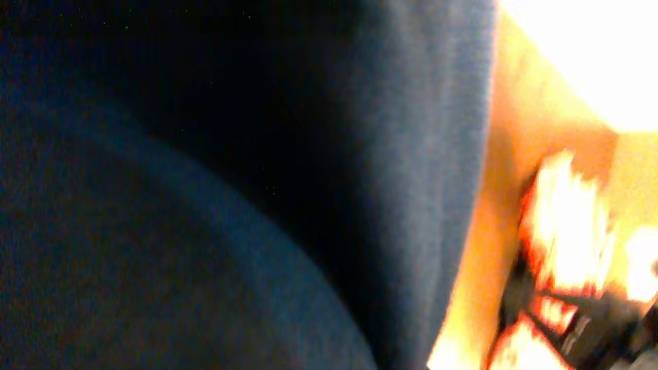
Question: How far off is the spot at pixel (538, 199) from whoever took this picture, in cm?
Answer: 56.1 cm.

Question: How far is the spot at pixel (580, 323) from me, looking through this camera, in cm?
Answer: 28.2 cm.

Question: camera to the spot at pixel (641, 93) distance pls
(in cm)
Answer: 69.9 cm.

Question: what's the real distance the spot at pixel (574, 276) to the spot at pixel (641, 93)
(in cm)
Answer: 41.4 cm.

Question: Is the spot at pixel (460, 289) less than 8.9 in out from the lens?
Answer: No.

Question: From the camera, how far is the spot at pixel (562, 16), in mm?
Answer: 506 mm.

